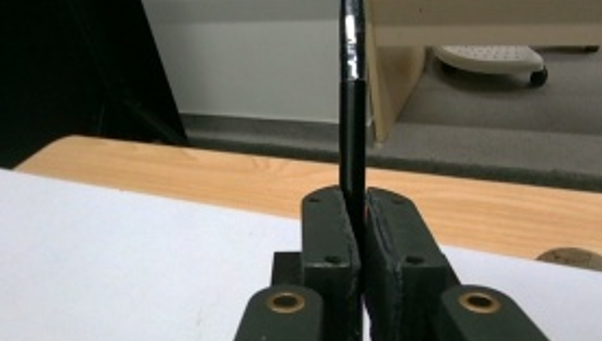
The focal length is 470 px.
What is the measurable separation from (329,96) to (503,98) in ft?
2.086

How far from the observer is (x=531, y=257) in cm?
28.7

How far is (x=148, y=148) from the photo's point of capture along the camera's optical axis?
0.504 m

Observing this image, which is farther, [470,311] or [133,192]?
[133,192]

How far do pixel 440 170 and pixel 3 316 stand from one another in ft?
4.036

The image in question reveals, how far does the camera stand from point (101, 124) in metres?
1.476

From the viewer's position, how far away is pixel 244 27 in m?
1.480

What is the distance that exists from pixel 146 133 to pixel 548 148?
4.096ft

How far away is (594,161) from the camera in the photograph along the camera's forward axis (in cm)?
128.3

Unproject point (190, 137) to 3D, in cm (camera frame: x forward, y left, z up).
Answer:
(178.7, 41.3, 12.0)

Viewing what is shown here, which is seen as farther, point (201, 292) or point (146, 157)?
point (146, 157)

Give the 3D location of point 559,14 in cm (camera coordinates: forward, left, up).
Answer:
(114.4, -62.5, 37.7)

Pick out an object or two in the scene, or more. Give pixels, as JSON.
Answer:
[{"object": "thin black stick", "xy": [350, 92]}]

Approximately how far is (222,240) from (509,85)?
1647mm

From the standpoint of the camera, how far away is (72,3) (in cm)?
129.3

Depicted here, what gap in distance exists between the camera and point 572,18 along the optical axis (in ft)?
3.726

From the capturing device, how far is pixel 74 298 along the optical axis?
1.009 feet

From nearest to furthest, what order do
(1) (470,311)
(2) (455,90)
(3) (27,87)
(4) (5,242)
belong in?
(1) (470,311)
(4) (5,242)
(3) (27,87)
(2) (455,90)
